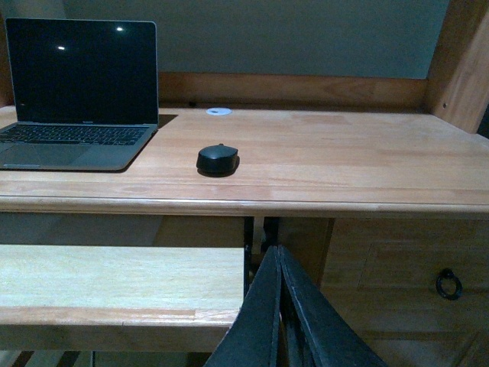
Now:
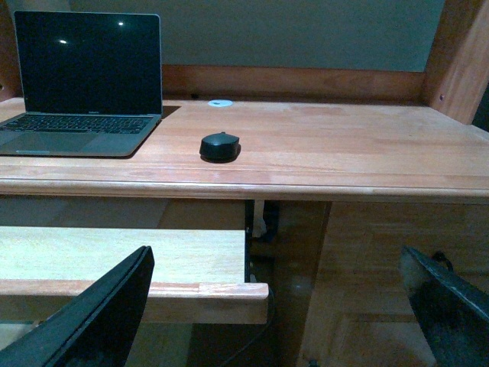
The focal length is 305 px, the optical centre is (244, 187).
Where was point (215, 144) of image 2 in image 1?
[213, 157]
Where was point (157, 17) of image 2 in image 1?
[153, 25]
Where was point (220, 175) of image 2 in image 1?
[218, 190]
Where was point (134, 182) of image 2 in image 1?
[127, 199]
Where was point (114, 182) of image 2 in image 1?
[107, 199]
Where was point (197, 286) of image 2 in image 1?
[193, 313]
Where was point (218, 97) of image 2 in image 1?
[217, 105]
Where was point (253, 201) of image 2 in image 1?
[252, 218]
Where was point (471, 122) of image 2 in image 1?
[476, 131]
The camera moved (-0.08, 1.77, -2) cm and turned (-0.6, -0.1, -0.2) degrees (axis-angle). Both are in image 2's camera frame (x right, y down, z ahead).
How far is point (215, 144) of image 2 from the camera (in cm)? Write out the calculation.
In image 1: (213, 157)
Lens distortion: small
Corrected for the turn = (213, 157) rotated by (0.6, 0.1, 0.2) degrees = (214, 154)
Shift in y = 154 - 144 = 10 px
Pixels from centre = 154 - 187 = -33 px
Depth = (focal length * move down - pixels from centre * move ahead) / shift = (305 * 1.77 - (-33) * (-2)) / 10 = (539.85 - 66) / 10 = 473.85 / 10 = 47.4 cm
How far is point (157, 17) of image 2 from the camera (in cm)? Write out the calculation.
In image 1: (153, 25)
Lens distortion: small
Corrected for the turn = (153, 25) rotated by (0.6, 0.1, 0.2) degrees = (154, 21)
Shift in y = 21 - 17 = 4 px, too small to triangulate
Depth by eye ~ 61.1 cm
